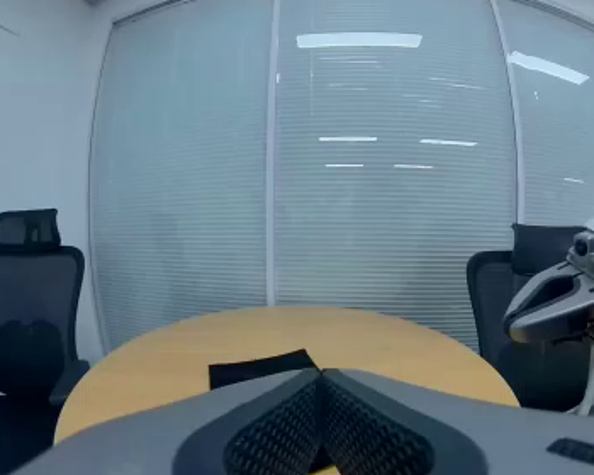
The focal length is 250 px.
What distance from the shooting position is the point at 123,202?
3.936ft

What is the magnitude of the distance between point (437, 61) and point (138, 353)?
1542 millimetres

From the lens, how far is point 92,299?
4.149 feet

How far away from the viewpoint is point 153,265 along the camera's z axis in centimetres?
119.0

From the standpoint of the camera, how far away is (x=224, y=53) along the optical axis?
1.071 m

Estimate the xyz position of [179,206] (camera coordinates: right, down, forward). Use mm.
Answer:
(-553, -149, 1148)

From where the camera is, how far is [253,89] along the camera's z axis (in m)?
1.060

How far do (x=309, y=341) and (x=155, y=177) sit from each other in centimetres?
104.6

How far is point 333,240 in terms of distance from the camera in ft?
3.421

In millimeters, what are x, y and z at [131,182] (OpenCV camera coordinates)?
(-846, -285, 1184)

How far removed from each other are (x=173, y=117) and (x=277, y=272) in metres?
0.894

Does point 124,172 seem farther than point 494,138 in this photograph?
Yes

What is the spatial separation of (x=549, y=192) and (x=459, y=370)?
99.4cm

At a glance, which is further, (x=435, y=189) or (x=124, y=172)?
(x=124, y=172)

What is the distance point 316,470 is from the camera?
0.277 m

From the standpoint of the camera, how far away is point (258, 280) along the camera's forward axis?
1108mm
